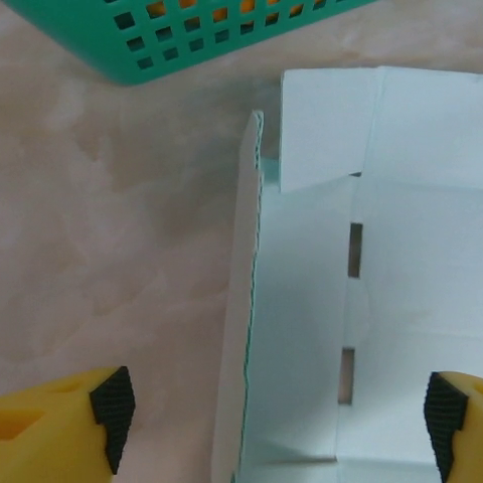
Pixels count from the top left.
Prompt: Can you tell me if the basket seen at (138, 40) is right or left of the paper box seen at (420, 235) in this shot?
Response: left

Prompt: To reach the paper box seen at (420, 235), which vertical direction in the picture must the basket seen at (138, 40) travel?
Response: down

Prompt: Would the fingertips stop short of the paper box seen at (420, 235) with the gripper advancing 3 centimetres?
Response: yes

